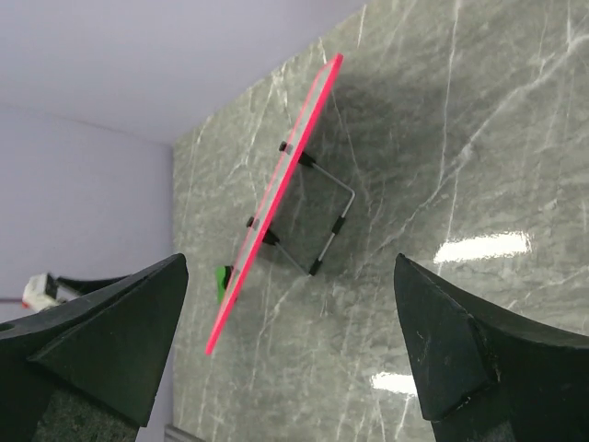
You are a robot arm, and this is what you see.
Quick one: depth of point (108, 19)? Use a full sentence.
From the viewpoint of this photo, point (108, 19) is 54.6 cm away.
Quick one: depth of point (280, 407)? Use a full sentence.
From the viewpoint of this photo, point (280, 407) is 58.9 cm away.
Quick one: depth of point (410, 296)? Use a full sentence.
From the viewpoint of this photo, point (410, 296) is 12.7 cm away.
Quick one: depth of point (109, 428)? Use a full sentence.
From the viewpoint of this photo, point (109, 428) is 9.2 cm away.
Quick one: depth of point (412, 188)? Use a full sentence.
From the viewpoint of this photo, point (412, 188) is 45.6 cm away.
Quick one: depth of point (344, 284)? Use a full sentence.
From the viewpoint of this photo, point (344, 284) is 51.7 cm away.
